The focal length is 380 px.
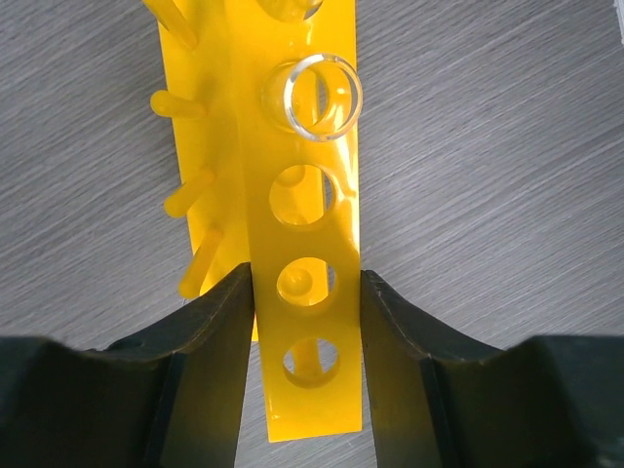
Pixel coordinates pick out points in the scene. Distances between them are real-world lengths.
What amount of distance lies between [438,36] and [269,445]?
10.92 inches

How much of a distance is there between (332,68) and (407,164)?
11.9 centimetres

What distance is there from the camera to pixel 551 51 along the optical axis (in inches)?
8.40

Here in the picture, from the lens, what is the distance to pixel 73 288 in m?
0.22

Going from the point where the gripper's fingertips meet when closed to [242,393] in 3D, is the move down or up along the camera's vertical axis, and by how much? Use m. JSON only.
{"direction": "down", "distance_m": 0.033}

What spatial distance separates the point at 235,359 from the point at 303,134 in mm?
68

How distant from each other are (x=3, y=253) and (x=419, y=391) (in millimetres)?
237

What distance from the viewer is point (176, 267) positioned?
0.22 metres

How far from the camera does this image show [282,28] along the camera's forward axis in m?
0.11

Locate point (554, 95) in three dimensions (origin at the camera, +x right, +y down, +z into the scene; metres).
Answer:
(0.140, -0.081, 0.220)

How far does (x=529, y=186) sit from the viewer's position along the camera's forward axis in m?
0.23

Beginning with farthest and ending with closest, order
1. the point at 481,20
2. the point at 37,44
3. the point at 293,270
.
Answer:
the point at 481,20
the point at 37,44
the point at 293,270

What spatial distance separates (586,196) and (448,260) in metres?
0.10

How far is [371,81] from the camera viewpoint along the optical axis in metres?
0.21

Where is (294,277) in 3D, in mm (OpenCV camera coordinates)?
(-7, 17, 147)

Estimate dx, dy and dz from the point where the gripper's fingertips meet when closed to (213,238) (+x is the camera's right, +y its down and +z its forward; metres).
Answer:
(-0.047, -0.016, 0.041)

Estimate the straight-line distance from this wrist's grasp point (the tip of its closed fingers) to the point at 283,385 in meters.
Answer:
0.04

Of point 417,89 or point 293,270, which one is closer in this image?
point 293,270

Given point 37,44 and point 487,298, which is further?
point 487,298

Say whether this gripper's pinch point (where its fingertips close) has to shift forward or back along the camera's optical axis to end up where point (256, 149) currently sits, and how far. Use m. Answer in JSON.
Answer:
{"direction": "back", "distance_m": 0.030}

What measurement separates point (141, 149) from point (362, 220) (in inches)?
5.03

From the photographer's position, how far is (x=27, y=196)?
20.0cm

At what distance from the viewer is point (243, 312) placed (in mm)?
120

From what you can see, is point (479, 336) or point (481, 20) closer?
point (481, 20)

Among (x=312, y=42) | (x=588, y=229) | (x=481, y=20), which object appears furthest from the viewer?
(x=588, y=229)

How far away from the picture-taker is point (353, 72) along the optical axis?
0.362 feet

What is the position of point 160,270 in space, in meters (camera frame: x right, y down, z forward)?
(-0.089, 0.021, 0.220)
